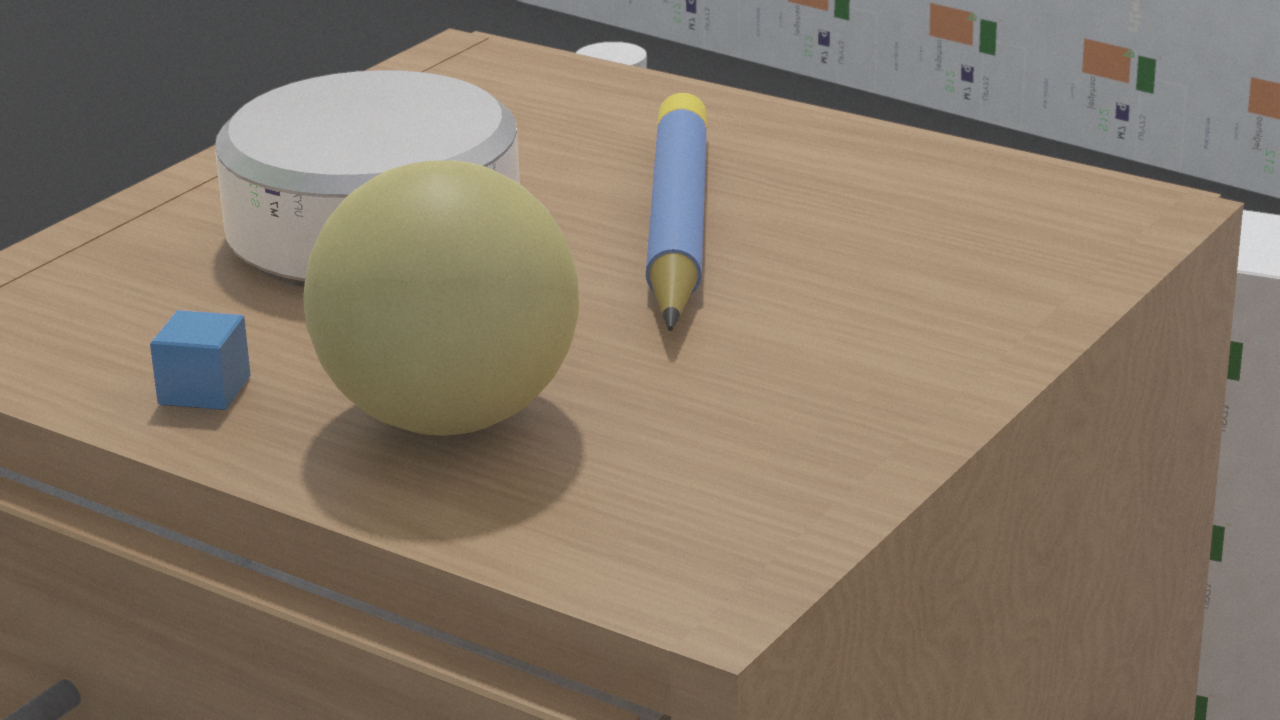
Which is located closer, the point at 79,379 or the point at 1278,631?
the point at 79,379

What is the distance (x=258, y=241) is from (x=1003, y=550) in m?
0.220

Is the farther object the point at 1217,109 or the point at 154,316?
the point at 1217,109

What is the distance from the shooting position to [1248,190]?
11.575 feet

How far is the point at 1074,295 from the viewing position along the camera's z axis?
2.215 feet

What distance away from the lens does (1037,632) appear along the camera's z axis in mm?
668

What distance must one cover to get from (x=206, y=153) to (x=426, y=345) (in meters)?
0.225

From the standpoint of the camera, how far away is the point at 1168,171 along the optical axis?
3594mm

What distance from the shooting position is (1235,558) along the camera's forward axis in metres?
0.947

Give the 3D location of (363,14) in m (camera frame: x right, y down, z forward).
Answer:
(-0.470, -0.588, 4.260)

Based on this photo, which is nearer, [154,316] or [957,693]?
[957,693]

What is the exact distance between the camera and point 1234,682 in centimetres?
97.1

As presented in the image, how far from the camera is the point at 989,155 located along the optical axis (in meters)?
0.762

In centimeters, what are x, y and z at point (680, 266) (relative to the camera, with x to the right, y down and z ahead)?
(1.1, -2.5, 66.9)

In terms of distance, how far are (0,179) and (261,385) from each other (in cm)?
315.4

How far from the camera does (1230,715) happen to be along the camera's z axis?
0.978m

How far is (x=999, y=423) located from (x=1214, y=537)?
360 mm

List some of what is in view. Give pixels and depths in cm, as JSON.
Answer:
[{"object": "marker", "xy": [677, 204], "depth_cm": 69.8}, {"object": "block", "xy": [200, 360], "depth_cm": 62.4}]
